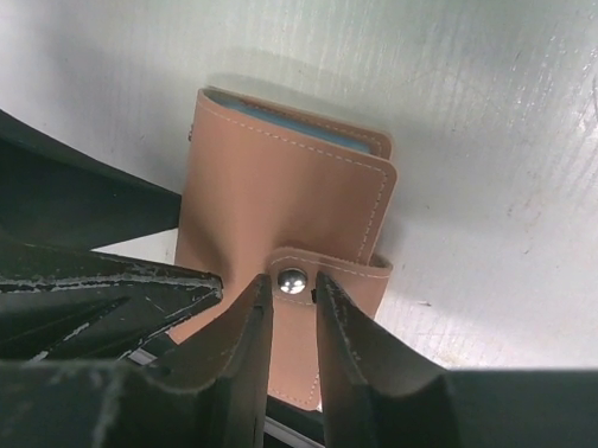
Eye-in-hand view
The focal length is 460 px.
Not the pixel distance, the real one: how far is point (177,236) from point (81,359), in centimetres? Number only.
6.0
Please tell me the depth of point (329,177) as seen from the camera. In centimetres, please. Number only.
14.8
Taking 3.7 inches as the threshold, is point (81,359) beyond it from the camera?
yes
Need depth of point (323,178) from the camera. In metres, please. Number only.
0.149
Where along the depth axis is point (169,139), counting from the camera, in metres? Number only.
0.186
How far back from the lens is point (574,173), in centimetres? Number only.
13.0
